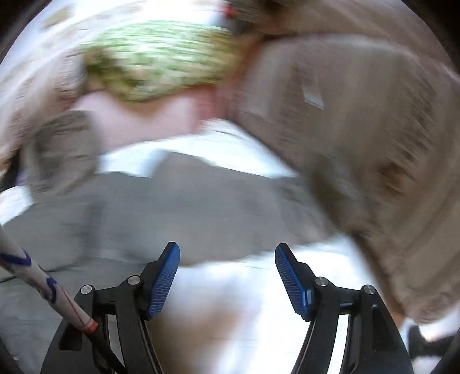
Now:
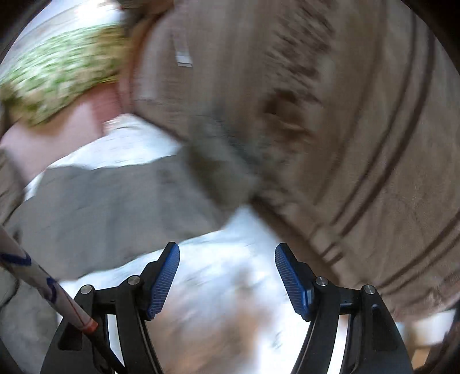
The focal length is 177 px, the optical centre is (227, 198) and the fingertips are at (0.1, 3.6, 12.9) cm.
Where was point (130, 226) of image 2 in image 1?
[264, 227]
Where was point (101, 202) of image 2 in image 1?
[233, 200]
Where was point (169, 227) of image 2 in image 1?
[295, 234]
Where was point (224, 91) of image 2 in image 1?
[350, 143]
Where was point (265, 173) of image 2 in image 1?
[369, 210]
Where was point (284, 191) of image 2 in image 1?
[376, 224]
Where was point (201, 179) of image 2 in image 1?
[322, 204]
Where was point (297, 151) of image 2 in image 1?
[392, 202]
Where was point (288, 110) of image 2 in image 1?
[393, 175]
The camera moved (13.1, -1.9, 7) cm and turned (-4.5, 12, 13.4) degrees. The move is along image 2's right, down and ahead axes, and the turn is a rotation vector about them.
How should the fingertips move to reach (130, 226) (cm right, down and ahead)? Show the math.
Same point in image 1: (264, 227)
Lens distortion: too large to triangulate
Depth: about 19.5 cm
Right of the camera: about -12.0 cm
Down from the camera: about 3.5 cm
Offset = (right, down, depth) - fingertips = (-12.0, 3.5, 19.5) - (0.1, 3.6, 12.9) = (-12.1, -0.1, 6.6) cm
Between the fingers? no
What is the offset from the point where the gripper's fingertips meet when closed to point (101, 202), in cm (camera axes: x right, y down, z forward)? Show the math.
Same point in image 1: (233, 200)
Lens distortion: too large to triangulate
Depth: about 20.6 cm
Right of the camera: about -17.9 cm
Down from the camera: about 0.5 cm
Offset = (right, down, depth) - fingertips = (-17.9, 0.5, 20.6) - (0.1, 3.6, 12.9) = (-18.0, -3.1, 7.7) cm
Between the fingers? no
